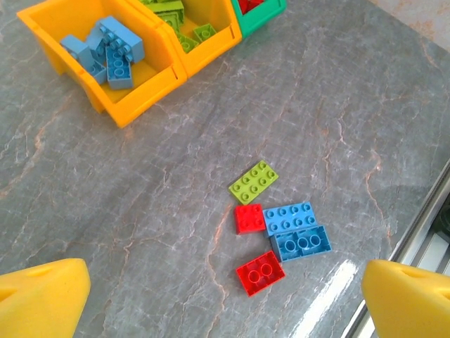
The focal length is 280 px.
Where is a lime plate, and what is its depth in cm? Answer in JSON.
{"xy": [254, 182], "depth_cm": 36.1}
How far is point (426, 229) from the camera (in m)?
0.374
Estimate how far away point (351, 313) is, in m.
0.318
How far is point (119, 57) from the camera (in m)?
0.398
